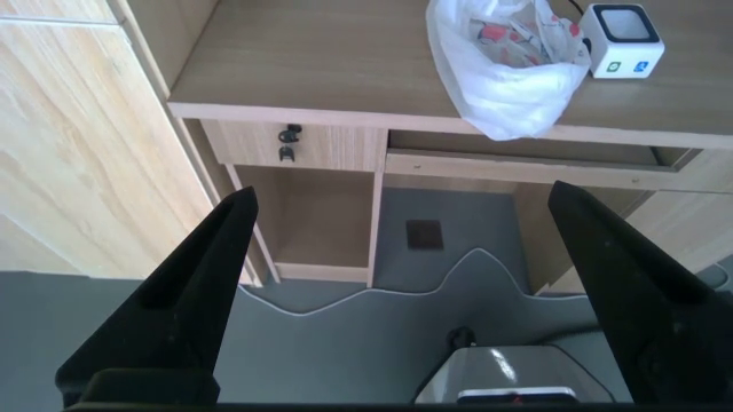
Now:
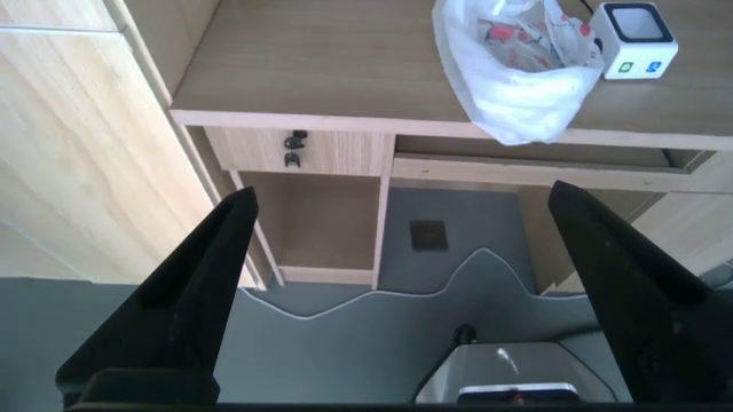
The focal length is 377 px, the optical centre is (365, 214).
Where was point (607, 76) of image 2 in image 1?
[596, 75]
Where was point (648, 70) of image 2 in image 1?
[636, 70]
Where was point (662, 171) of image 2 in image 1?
[650, 169]
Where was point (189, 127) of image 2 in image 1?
[186, 120]
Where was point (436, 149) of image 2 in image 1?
[429, 145]
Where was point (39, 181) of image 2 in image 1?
[38, 172]
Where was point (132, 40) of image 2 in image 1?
[131, 33]
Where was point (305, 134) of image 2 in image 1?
[299, 128]
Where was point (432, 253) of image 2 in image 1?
[427, 252]
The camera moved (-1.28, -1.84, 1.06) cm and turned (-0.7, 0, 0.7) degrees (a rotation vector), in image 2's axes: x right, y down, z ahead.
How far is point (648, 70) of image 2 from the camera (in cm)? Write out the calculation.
Match in image 1: (636, 70)
Lens distortion: small
Without the rotation = (636, 70) rotated by (0.7, 0, -0.7) degrees = (635, 61)
Shift in x = 635 − 648 = -13 px
Pixels from centre = 635 − 365 = 270 px
Depth = (focal length × move right − pixels from centre × move ahead) / shift = (377 × (-1.28) − 270 × 1.06) / (-13) = (-482.56 − 286.2) / (-13) = -768.76 / (-13) = 59.1 cm
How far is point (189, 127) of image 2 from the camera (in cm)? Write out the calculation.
Match in image 1: (186, 120)
Lens distortion: small
Without the rotation = (186, 120) rotated by (0.7, 0, -0.7) degrees = (184, 117)
Shift in y = 117 − 127 = -10 px
Pixels from centre = 117 − 214 = -97 px
Depth = (focal length × move down − pixels from centre × move ahead) / shift = (377 × (-1.84) − (-97) × 1.06) / (-10) = (-693.68 − (-102.82)) / (-10) = -590.86 / (-10) = 59.1 cm
